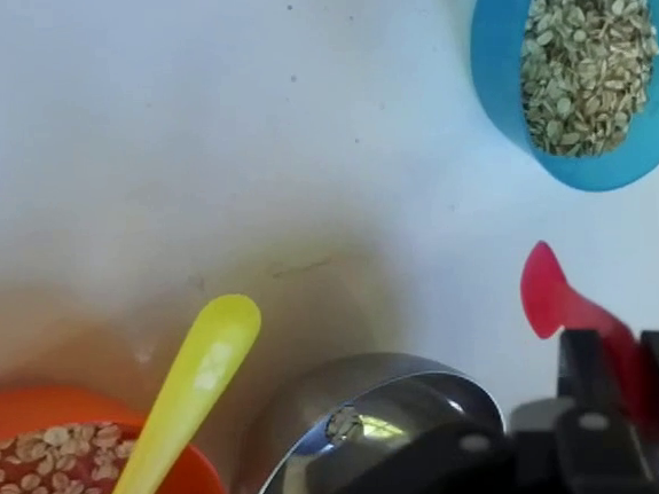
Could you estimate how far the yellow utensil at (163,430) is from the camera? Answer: The depth is 268 millimeters.
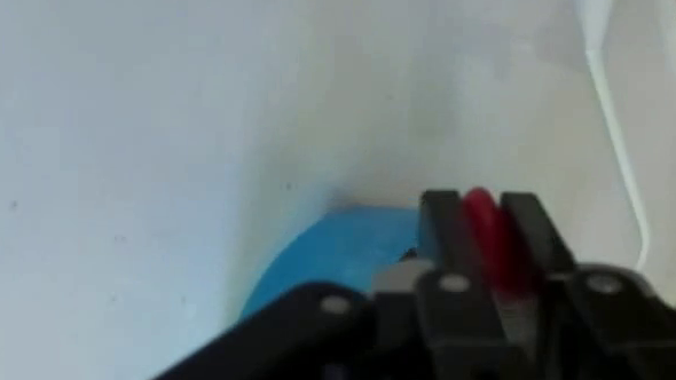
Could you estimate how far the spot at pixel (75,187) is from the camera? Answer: The depth is 202 millimeters.
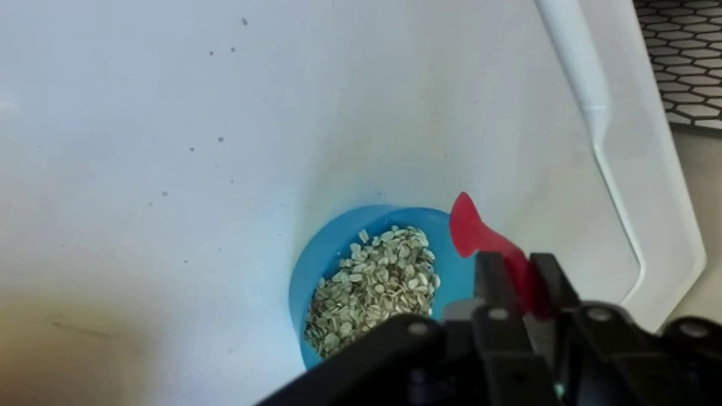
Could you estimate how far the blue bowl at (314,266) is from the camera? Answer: The depth is 312 millimeters.
